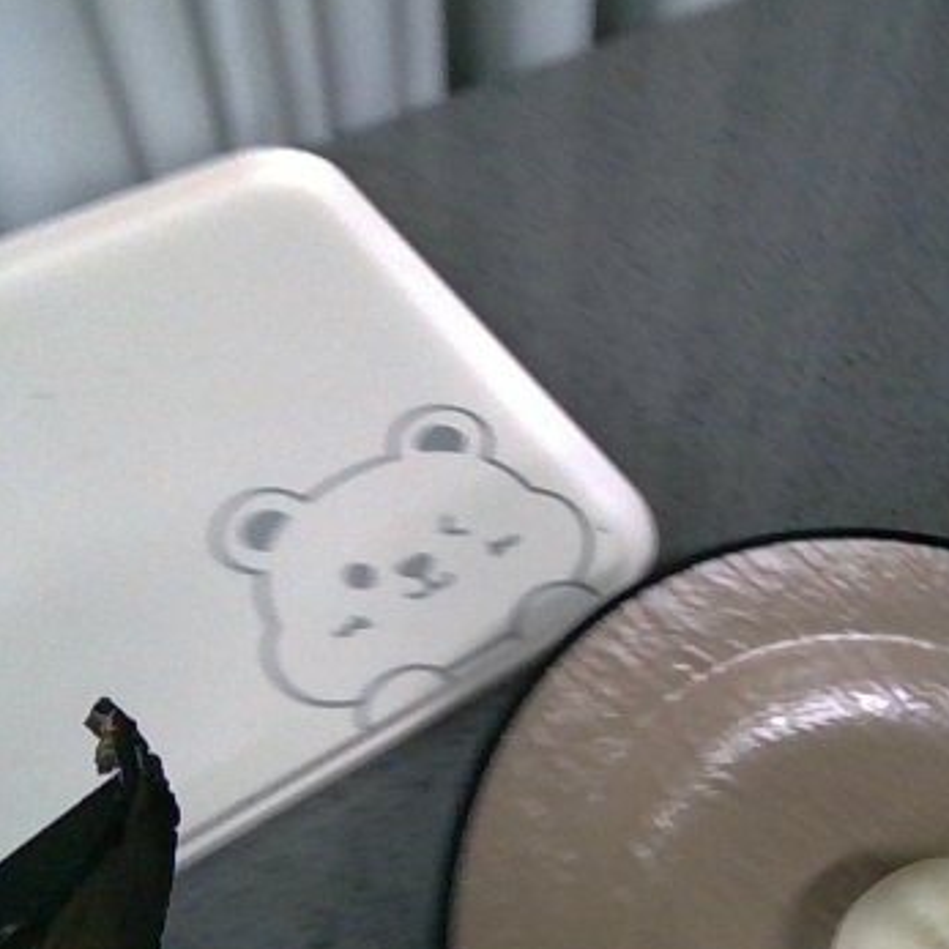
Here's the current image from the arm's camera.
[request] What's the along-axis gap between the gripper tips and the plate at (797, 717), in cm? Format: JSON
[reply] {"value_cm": 15.6}
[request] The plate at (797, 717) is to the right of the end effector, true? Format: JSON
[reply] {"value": true}
